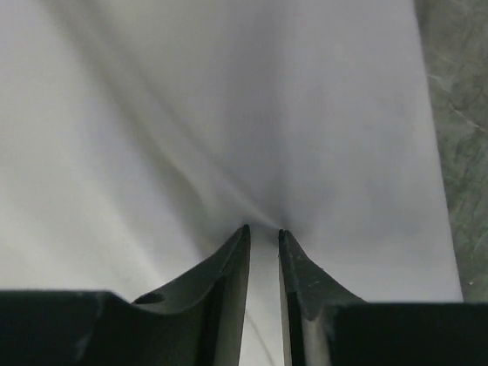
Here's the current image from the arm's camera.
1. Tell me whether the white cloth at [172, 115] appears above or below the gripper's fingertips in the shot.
above
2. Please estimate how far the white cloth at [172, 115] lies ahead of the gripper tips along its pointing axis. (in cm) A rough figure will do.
2 centimeters
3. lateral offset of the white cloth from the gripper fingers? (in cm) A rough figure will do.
3 centimeters left
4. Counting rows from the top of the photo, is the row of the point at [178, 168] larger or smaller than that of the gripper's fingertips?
smaller
